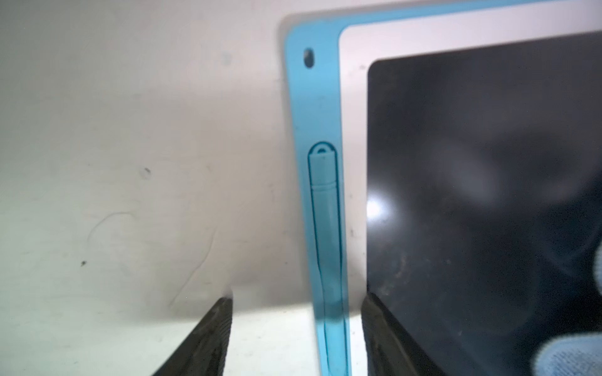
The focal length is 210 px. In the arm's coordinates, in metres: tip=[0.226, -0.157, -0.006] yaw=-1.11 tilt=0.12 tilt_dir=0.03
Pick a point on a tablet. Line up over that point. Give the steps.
Tablet: at (446, 114)
Going straight down, the gripper lands at: (297, 304)
Offset right in the image ~ 0.045 m
Offset up in the image ~ 0.078 m
Image right, in the arm's axes = (cos(yaw), sin(yaw)) = (cos(-1.11), sin(-1.11)) = (0.445, -0.896)
Image up, in the arm's axes = (-sin(yaw), cos(yaw)) = (0.896, 0.445)
Move = offset right * image right + offset up * image up = 0.045 * (0.445, -0.896) + 0.078 * (0.896, 0.445) = (0.090, -0.006) m
New position = tip + move = (0.226, -0.157) + (0.090, -0.006) = (0.316, -0.163) m
Distance to move = sqrt(0.090**2 + (-0.006)**2) = 0.090 m
Already lined up (within 0.02 m)? 0.090 >= 0.02, so no
